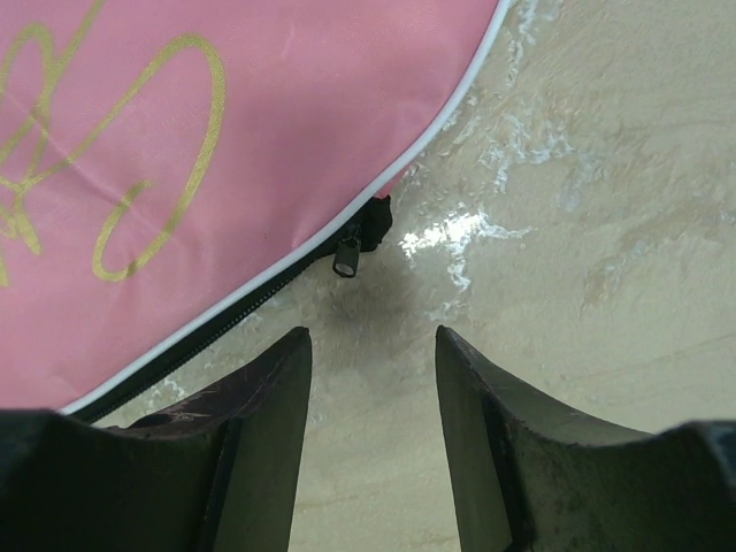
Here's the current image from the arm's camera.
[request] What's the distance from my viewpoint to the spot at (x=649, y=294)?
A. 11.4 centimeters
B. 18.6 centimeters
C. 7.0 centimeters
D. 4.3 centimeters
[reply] B.
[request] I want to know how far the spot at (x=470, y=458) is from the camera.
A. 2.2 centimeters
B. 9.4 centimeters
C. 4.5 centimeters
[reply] B.
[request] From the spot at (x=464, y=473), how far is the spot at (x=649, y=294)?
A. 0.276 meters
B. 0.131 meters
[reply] B.
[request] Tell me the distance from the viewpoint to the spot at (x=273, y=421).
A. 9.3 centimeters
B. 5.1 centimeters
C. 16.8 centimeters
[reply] A.
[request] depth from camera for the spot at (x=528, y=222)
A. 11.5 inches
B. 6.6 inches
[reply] B.
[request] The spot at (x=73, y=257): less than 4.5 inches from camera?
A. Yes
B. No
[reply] B.
